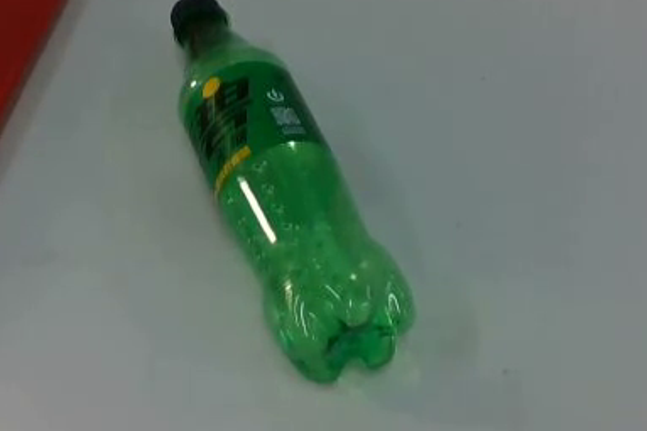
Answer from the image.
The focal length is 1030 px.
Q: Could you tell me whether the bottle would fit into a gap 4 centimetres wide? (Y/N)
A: N
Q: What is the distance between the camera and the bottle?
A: 43.8 centimetres
